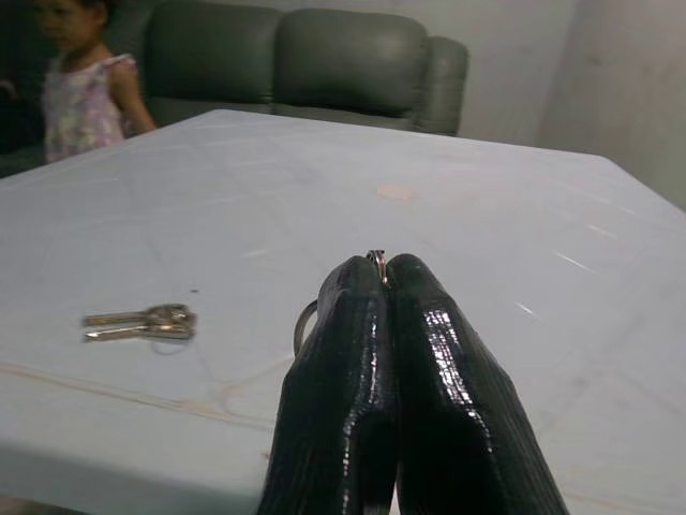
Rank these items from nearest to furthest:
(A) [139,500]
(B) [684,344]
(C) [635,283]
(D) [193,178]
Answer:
(A) [139,500] < (B) [684,344] < (C) [635,283] < (D) [193,178]

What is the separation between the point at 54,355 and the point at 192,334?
0.07 metres

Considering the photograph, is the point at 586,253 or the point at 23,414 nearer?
the point at 23,414

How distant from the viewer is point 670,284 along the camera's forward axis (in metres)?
0.35

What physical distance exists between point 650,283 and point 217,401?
343 millimetres

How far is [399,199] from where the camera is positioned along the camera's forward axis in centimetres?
48.7

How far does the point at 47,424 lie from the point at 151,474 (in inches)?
2.20

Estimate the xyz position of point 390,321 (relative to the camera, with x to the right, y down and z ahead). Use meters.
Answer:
(0.008, 0.012, 0.075)

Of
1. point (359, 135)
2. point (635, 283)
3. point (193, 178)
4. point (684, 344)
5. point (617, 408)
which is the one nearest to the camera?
point (617, 408)

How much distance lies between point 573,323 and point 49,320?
1.065ft

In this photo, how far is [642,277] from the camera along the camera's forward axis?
1.184ft

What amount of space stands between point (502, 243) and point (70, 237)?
367 mm

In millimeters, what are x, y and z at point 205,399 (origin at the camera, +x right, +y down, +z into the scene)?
(-66, 70, 209)

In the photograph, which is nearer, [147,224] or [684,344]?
[684,344]

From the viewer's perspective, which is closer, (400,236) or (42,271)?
(42,271)

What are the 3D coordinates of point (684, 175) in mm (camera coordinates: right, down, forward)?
(688, -159, 872)

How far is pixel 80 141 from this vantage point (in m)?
1.19

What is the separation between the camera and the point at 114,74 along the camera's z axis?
1.18 m

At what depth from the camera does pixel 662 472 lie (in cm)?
19.0

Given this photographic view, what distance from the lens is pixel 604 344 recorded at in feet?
0.88

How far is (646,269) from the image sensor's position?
1.228 feet

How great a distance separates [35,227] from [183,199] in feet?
0.41

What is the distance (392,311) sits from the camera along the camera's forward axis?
0.08 m
